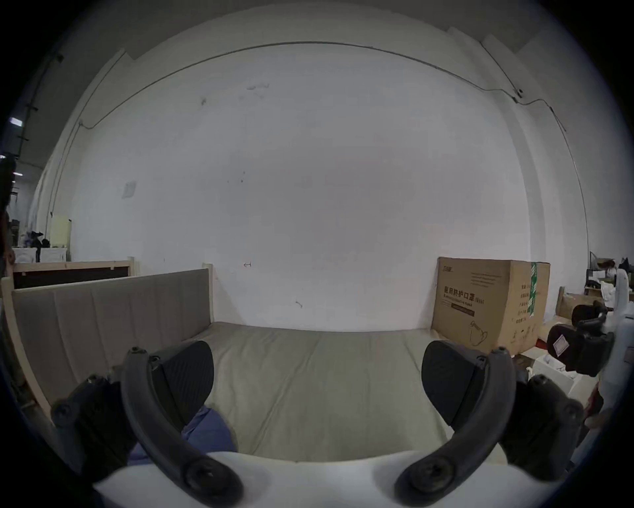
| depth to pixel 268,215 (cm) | 111.5 |
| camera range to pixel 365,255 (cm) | 111.5 |
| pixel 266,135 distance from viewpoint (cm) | 110.9 |
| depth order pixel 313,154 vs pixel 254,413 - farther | pixel 313,154 |
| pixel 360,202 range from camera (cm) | 111.3 |
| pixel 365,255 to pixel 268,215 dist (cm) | 64.0 |
